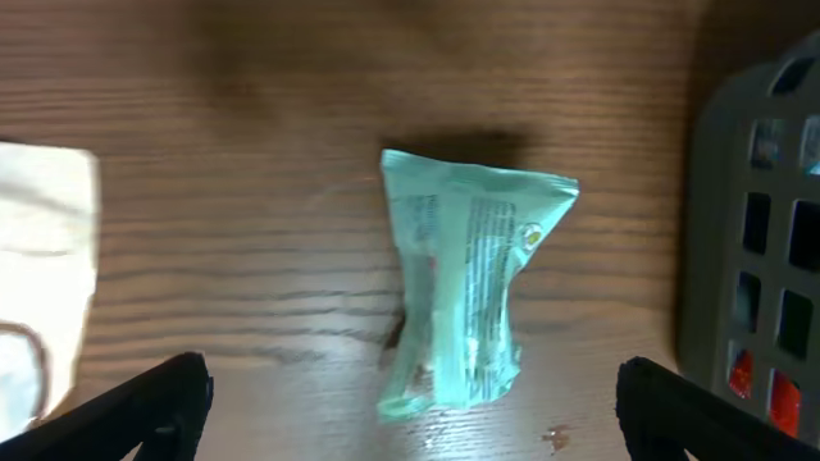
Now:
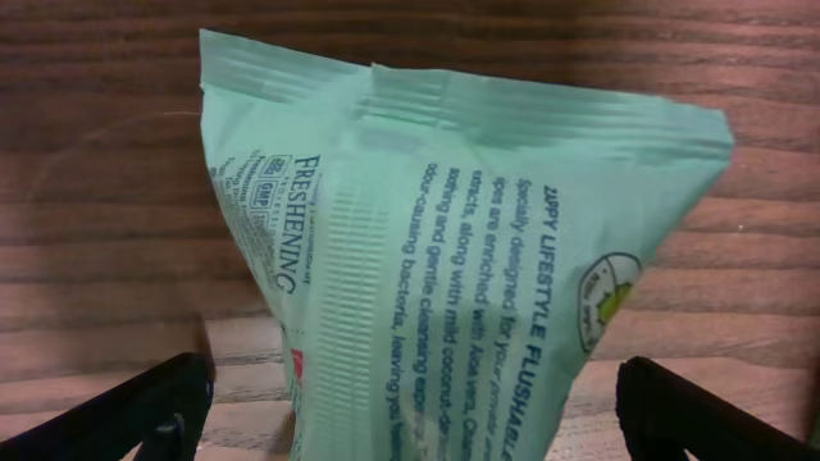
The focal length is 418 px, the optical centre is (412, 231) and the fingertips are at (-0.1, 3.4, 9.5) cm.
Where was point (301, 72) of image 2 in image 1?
[423, 165]
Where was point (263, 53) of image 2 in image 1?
[406, 156]
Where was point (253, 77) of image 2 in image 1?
[404, 167]
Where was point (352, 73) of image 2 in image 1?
[442, 165]
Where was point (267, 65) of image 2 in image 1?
[408, 161]
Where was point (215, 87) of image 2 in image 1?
[390, 171]
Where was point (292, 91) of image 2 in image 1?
[420, 172]
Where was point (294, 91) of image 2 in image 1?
[421, 172]
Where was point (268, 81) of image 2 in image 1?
[410, 168]
